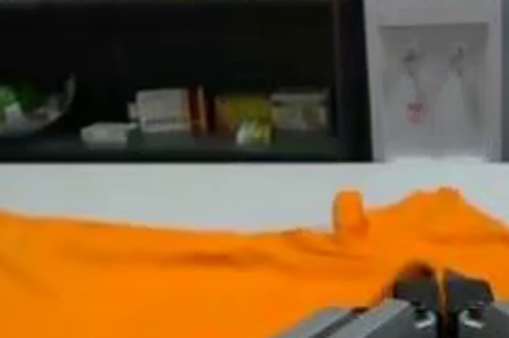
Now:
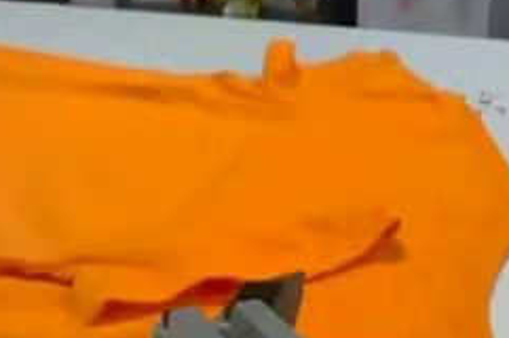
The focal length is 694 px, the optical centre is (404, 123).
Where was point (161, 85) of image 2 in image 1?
[236, 249]
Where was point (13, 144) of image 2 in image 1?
[102, 331]
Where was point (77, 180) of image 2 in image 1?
out of view
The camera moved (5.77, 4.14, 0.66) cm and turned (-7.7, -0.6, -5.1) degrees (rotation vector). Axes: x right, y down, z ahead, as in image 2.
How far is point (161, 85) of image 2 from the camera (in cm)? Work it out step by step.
Same point in image 1: (236, 249)
Lens distortion: small
Corrected for the turn = (236, 249) rotated by (7.7, 0.6, 5.1) degrees = (240, 140)
Parallax in x = 240 - 161 = 79 px
Pixels from centre = 240 - 404 = -164 px
Depth = (focal length * move right - pixels from centre * move ahead) / parallax = (694 * 5.77 - (-164) * 0.66) / 79 = (4004.38 - (-108.24)) / 79 = 4112.62 / 79 = 52.1 cm
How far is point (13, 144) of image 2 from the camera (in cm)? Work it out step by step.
Same point in image 1: (102, 331)
Lens distortion: small
Corrected for the turn = (102, 331) rotated by (7.7, 0.6, 5.1) degrees = (106, 206)
Parallax in x = 106 - 13 = 93 px
Pixels from centre = 106 - 404 = -298 px
Depth = (focal length * move right - pixels from centre * move ahead) / parallax = (694 * 5.77 - (-298) * 0.66) / 93 = (4004.38 - (-196.68)) / 93 = 4201.06 / 93 = 45.2 cm
